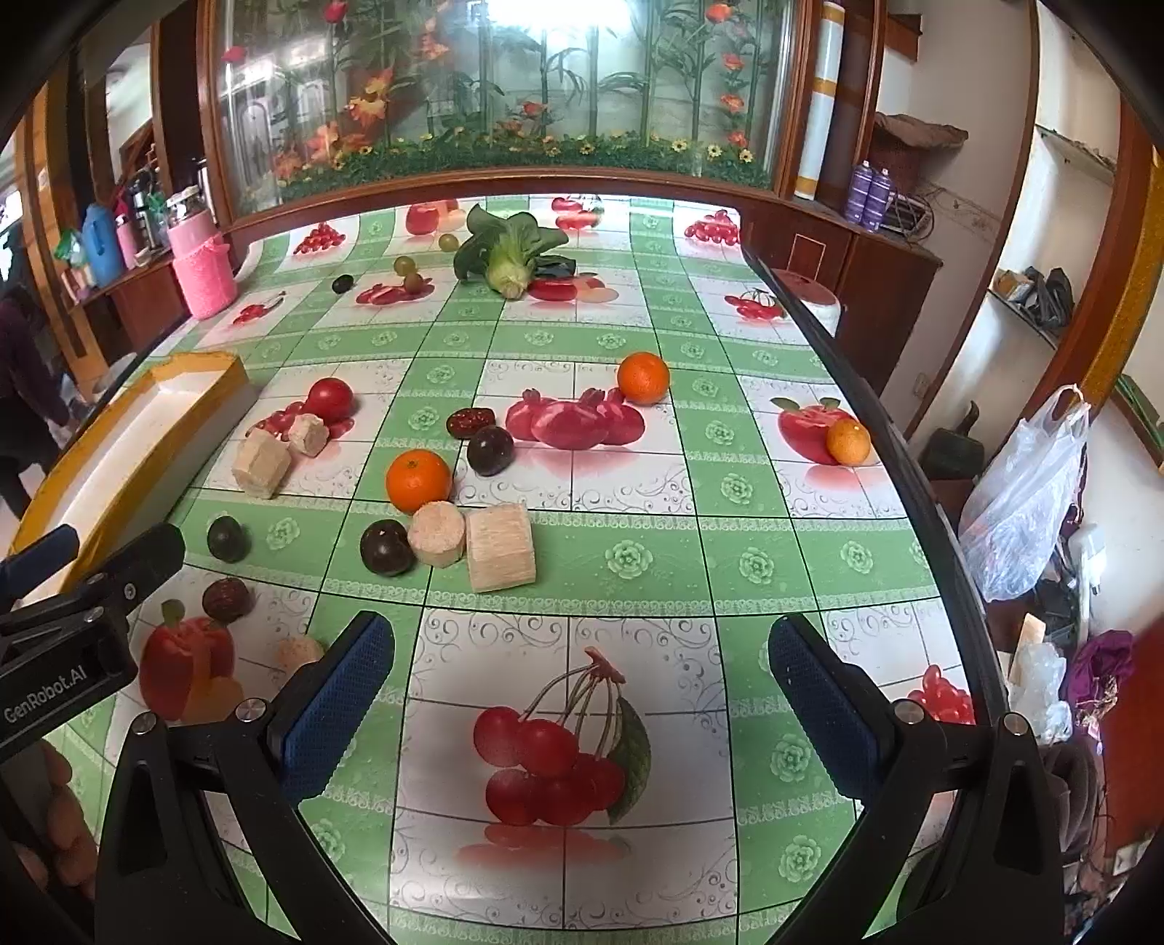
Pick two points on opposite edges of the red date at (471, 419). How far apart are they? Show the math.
True size ≈ 2.9 cm
Opposite edges: (448, 432), (490, 409)
Size in pixels = sqrt((490 - 448)^2 + (432 - 409)^2) = 48 px
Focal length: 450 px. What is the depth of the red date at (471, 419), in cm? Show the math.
Distance = focal length * true size / size in pixels = 450 * 2.9 / 48 = 27.2 cm
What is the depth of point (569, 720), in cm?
16.2
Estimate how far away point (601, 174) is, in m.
1.000
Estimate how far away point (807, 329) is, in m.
0.383
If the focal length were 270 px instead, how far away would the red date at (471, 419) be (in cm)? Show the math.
Distance = focal length * true size / size in pixels = 270 * 2.9 / 48 = 16.3 cm
